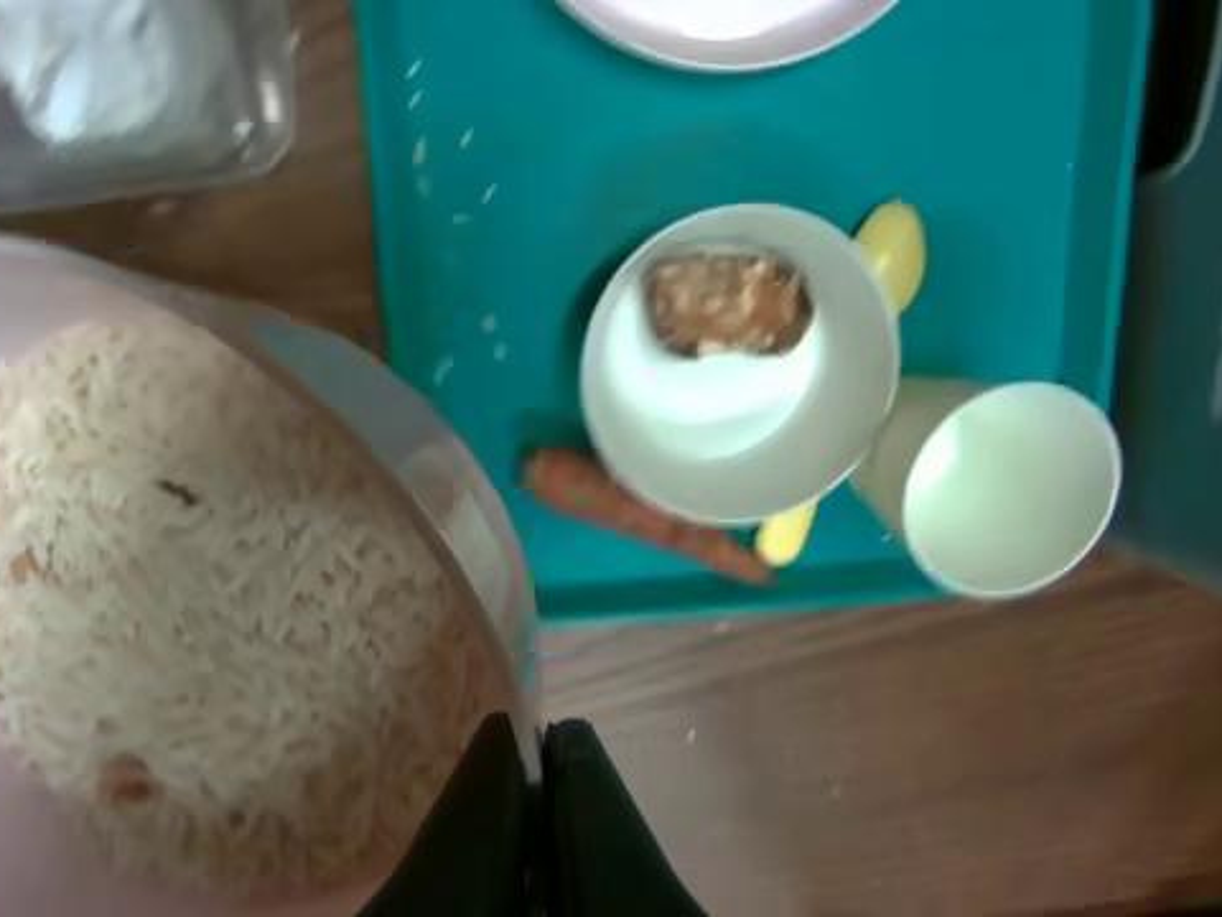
real distance the yellow spoon at (889, 248) to the napkin at (103, 62):
29.9 centimeters.
the brown scrap distance from viewpoint:
32.3 centimeters.
estimated width of the brown scrap:
3.9 centimeters.
the brown scrap overall length:
6.7 centimeters.
range to the yellow spoon:
33.1 centimeters.
